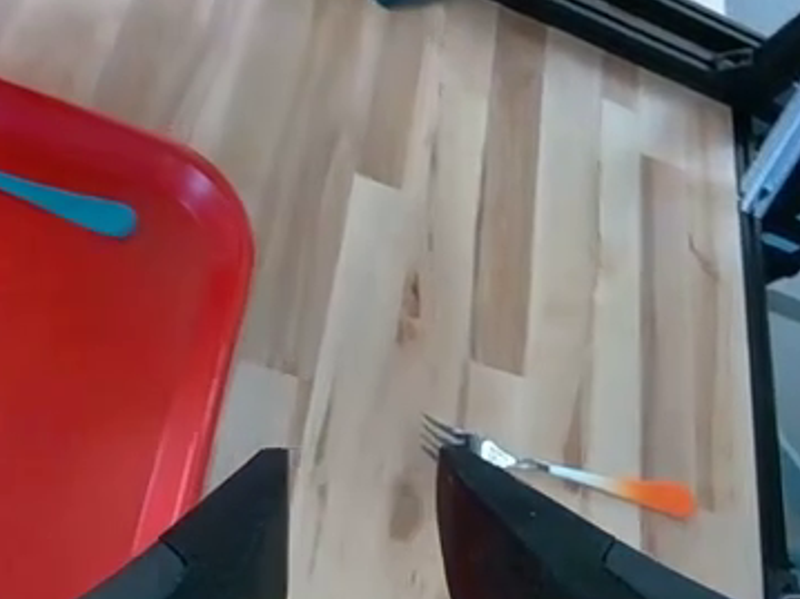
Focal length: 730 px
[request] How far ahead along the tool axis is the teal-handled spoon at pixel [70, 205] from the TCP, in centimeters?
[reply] 29.3 cm.
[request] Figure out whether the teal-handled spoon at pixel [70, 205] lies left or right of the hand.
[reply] The answer is left.
